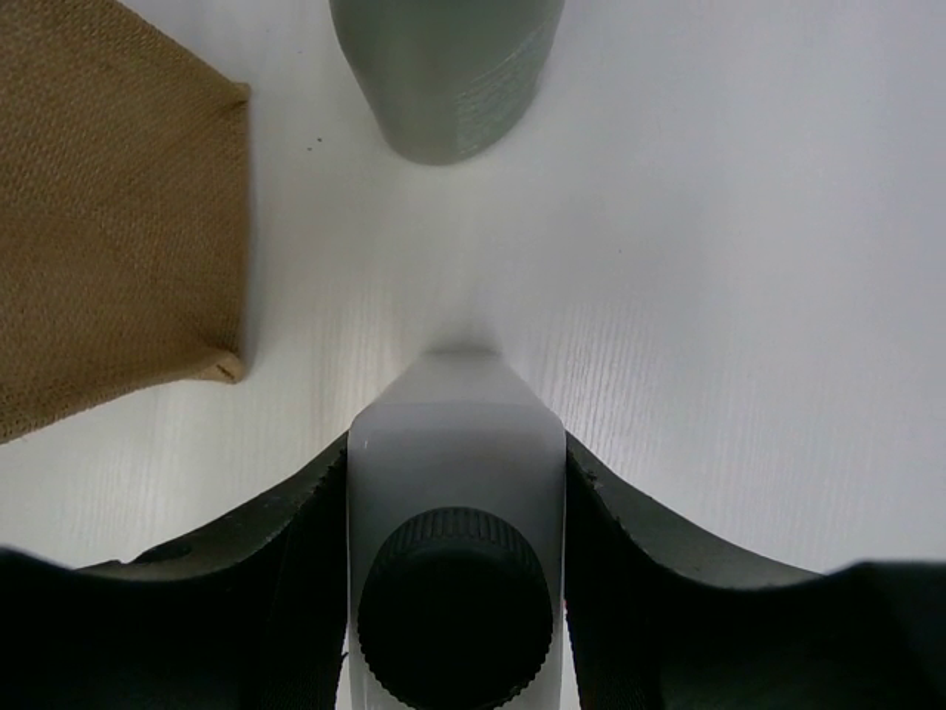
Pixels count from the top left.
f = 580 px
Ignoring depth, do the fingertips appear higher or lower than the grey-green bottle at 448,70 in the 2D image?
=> lower
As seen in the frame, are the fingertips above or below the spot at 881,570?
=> above
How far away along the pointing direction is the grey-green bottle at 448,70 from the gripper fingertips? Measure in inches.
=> 3.6 in
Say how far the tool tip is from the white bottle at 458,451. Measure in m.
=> 0.039 m
